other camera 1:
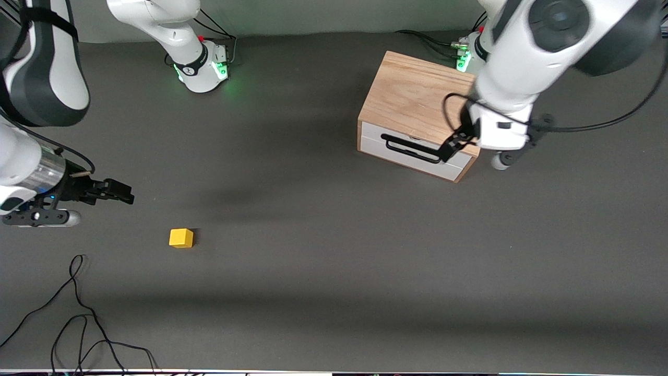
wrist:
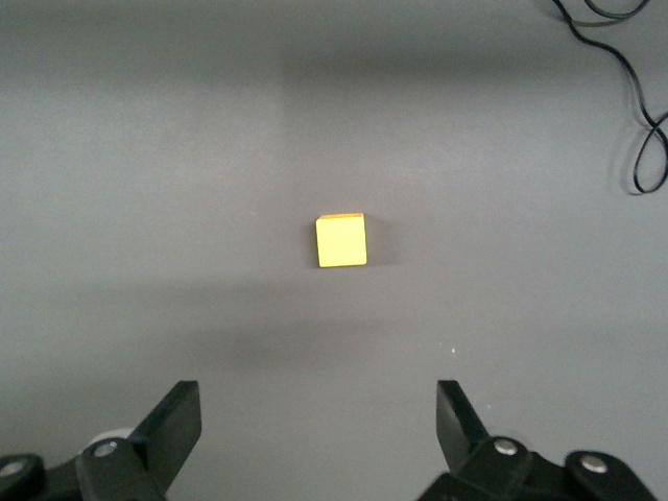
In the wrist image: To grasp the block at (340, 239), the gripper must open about 5.2 centimetres.
